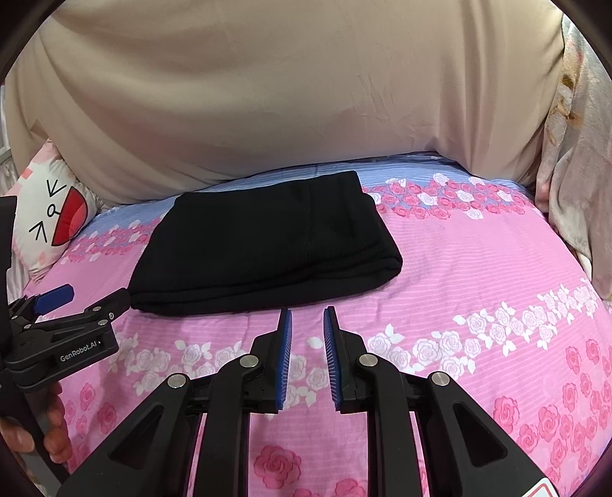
**Distance of the spot at column 282, row 442 from the lens? Give it in mm. No need to be exact.**
145

**As seen in the photo, which lies farther from the camera: the spot at column 407, row 361 or the spot at column 129, row 178?**
spot at column 129, row 178

**depth from camera for the spot at column 372, row 65
Give it in mm. No need to be exact.**
268

**Where along the depth axis is the spot at column 286, row 243, counting from the camera? Give it in mm. No need to be exact.**
251

**Which has the larger depth value, the spot at column 290, row 197 or the spot at column 455, row 304?**
spot at column 290, row 197

**Judging from the image, how far is the spot at column 407, row 361 from the spot at column 455, row 304? Give it in mm. No need to be exact.**
88

